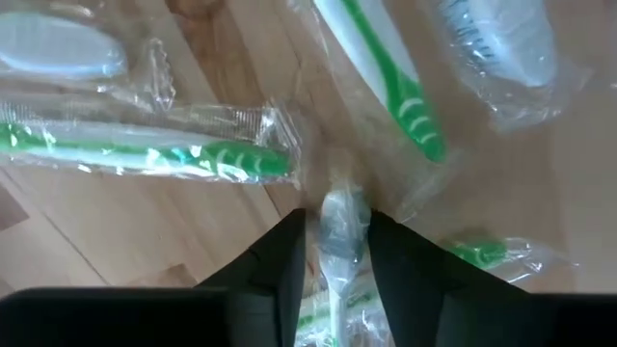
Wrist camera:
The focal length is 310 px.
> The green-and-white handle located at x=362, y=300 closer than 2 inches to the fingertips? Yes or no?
Yes
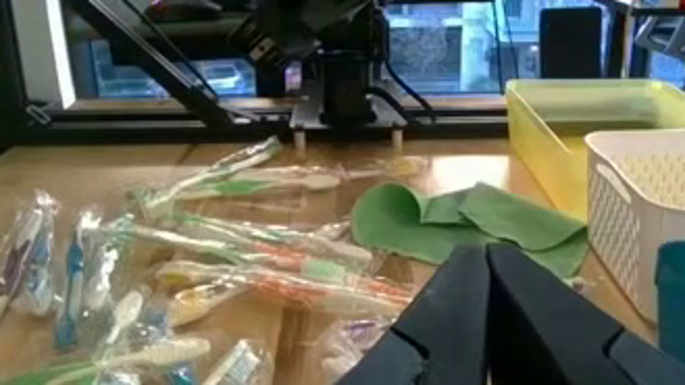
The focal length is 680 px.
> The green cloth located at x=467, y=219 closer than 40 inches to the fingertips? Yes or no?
Yes
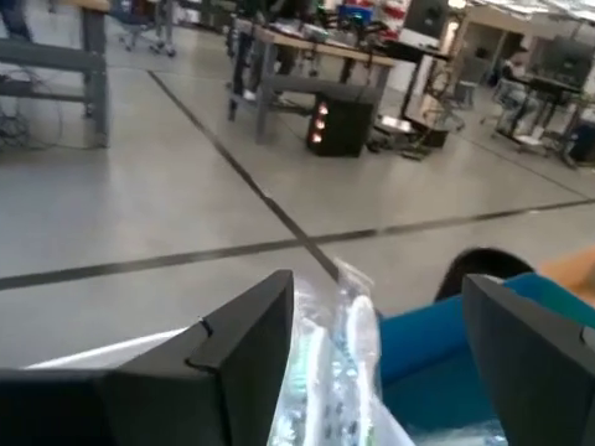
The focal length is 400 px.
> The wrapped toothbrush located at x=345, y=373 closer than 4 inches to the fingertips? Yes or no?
Yes
